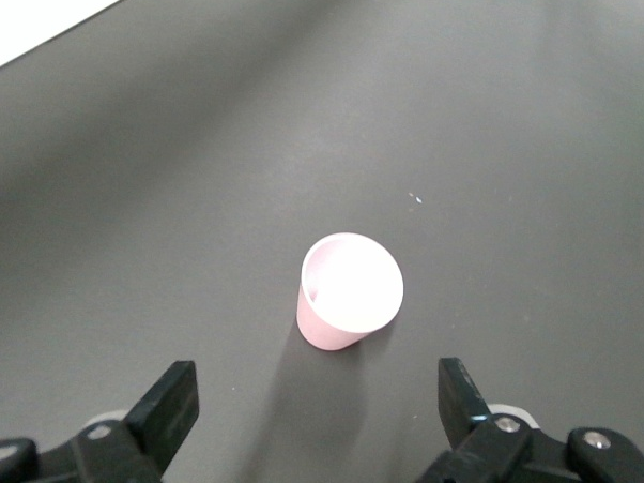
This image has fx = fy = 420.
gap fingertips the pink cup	184 mm
